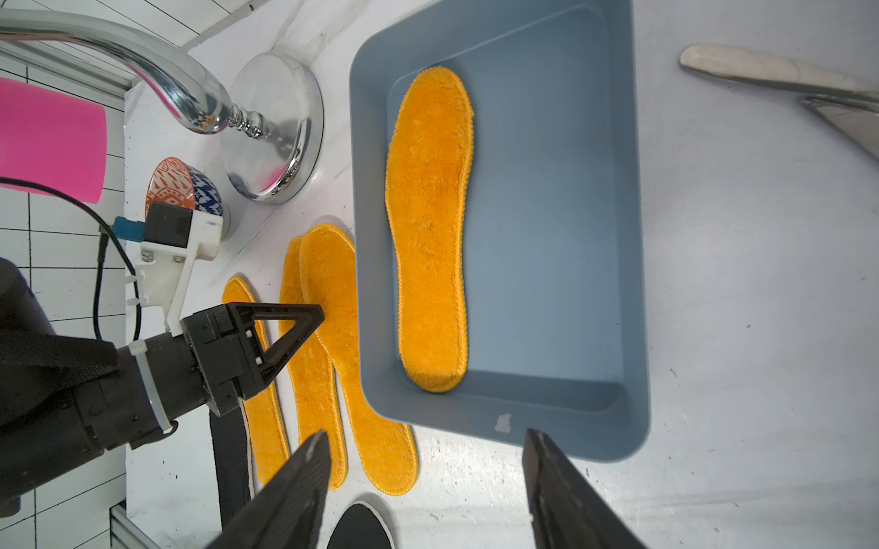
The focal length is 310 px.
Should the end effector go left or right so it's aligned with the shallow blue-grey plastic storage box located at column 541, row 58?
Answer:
right
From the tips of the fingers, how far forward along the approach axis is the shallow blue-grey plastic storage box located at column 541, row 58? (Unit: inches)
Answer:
7.5 inches
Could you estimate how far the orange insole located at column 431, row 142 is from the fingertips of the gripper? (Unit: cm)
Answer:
20.5 centimeters
